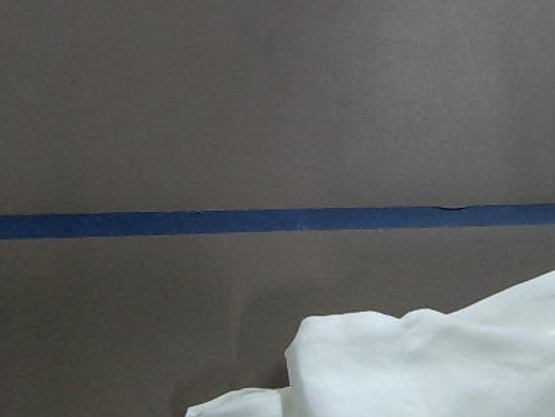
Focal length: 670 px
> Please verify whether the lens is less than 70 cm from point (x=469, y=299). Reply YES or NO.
YES.
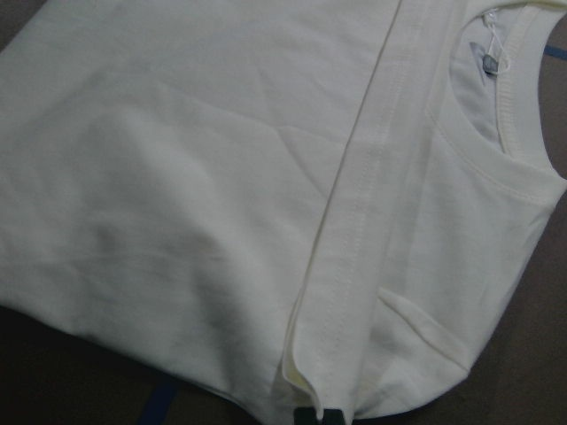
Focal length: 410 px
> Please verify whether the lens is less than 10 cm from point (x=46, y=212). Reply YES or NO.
NO.
